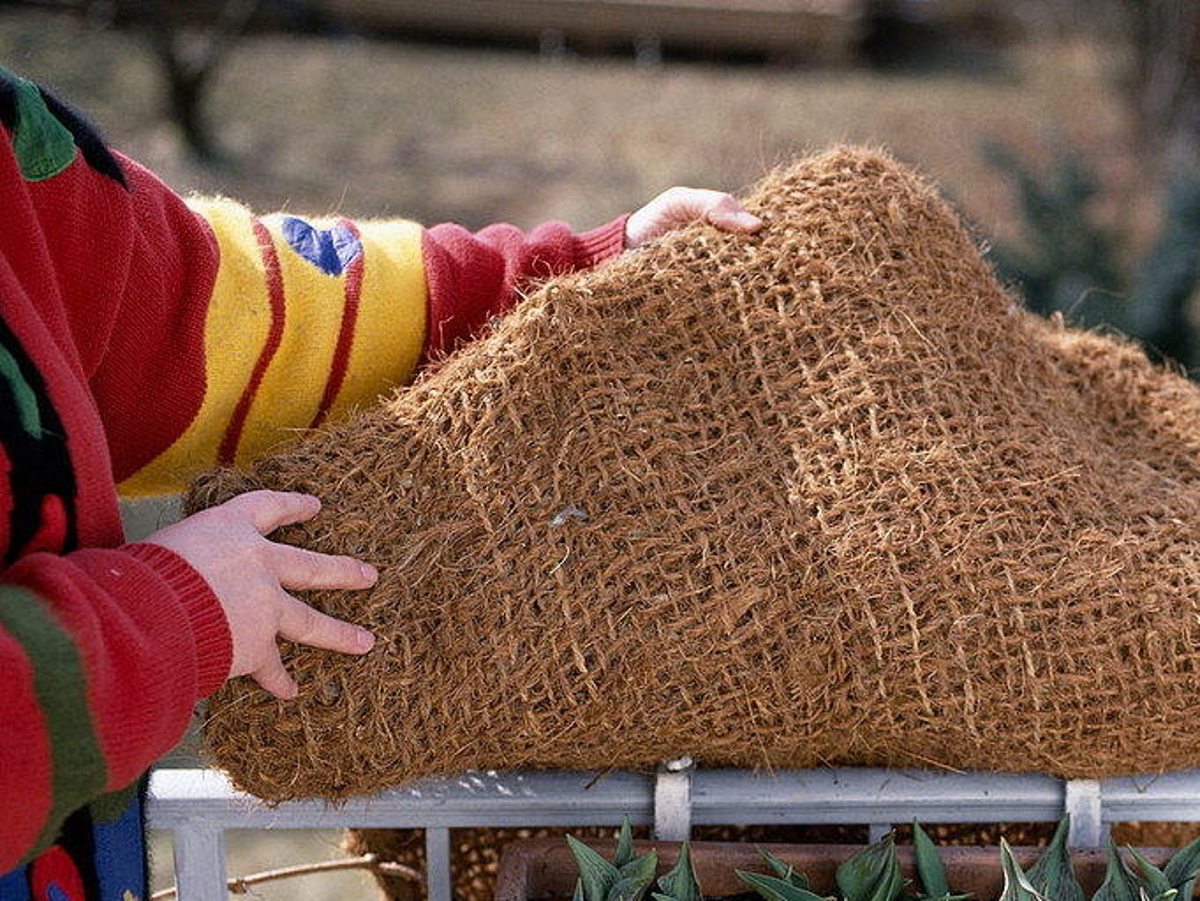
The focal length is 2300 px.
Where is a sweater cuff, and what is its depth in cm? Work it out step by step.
Pixel: (196, 612)
Edge pixels: (159, 545), (226, 679)
Size in the image = √((226 - 159)² + (679 - 545)²) = 150 px
Actual size ≈ 8.3 cm
Distance from the camera = focal length × actual size / size in the image = 2300 × 8.3 / 150 = 127.3 cm
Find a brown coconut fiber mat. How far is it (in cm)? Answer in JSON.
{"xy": [811, 526], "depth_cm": 140.1}
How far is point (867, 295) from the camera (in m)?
1.468
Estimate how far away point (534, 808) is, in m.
1.508
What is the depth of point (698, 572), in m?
1.388
